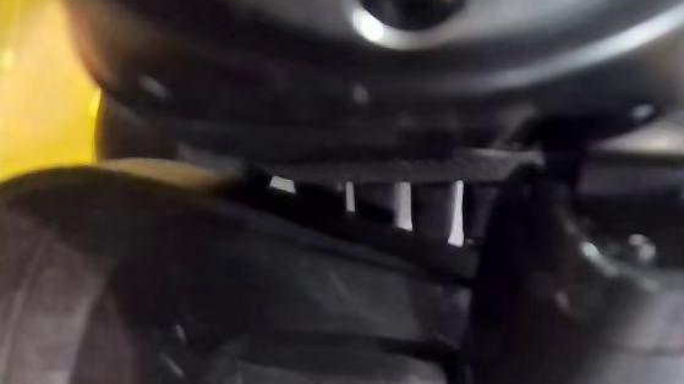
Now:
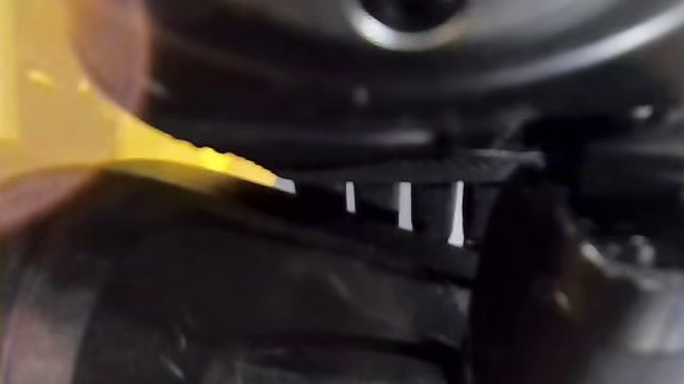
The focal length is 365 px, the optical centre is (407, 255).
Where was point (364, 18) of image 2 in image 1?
moved
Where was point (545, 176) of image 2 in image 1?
on the gripper
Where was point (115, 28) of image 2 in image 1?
moved
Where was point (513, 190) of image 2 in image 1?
on the gripper
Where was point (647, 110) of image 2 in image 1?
on the gripper
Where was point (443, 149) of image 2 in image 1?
on the gripper
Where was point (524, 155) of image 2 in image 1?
on the gripper
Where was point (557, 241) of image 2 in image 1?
on the gripper
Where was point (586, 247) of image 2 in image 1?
on the gripper
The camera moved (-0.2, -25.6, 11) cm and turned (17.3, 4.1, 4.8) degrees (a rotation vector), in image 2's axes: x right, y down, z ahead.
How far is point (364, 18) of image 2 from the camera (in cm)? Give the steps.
In image 1: it moved, so can't triangulate
Depth by eye ≈ 4.6 cm
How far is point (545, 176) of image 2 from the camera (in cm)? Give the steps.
In image 1: it moves with the camera, so can't triangulate
Depth by eye ≈ 6.0 cm
